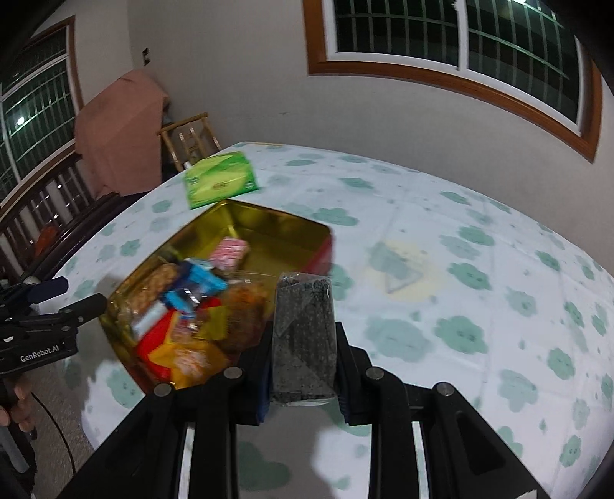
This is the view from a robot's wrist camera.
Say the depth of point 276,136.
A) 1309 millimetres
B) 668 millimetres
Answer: A) 1309 millimetres
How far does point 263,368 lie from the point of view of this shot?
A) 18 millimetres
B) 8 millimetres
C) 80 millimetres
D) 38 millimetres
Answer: C) 80 millimetres
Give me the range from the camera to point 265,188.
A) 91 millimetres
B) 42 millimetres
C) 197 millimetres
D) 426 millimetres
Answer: D) 426 millimetres
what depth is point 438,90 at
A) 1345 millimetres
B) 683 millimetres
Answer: B) 683 millimetres
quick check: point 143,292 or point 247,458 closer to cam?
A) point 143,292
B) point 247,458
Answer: B) point 247,458
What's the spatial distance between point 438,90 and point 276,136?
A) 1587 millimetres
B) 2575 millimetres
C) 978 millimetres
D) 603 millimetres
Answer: C) 978 millimetres
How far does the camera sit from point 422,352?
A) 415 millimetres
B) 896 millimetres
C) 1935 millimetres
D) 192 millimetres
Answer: D) 192 millimetres
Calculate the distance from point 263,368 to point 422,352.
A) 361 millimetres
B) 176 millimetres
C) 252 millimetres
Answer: B) 176 millimetres
